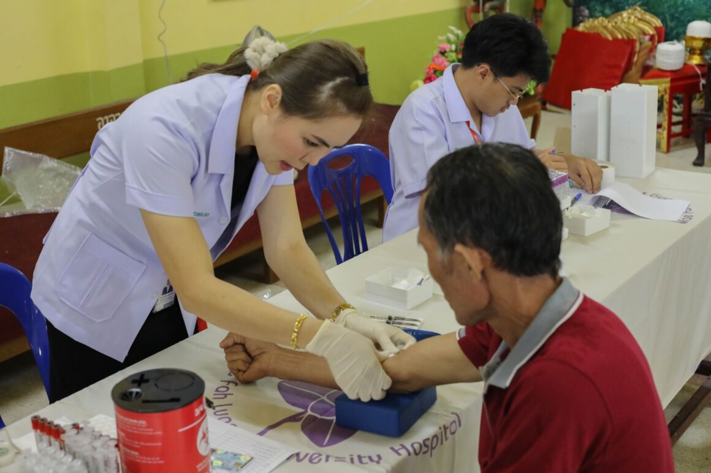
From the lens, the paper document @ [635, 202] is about 336 centimetres away.
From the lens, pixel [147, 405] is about 183 centimetres away.
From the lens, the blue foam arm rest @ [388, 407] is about 221 centimetres away.
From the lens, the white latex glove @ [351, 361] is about 225 centimetres away.
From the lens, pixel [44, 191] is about 425 centimetres away.
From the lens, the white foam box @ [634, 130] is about 368 centimetres away.
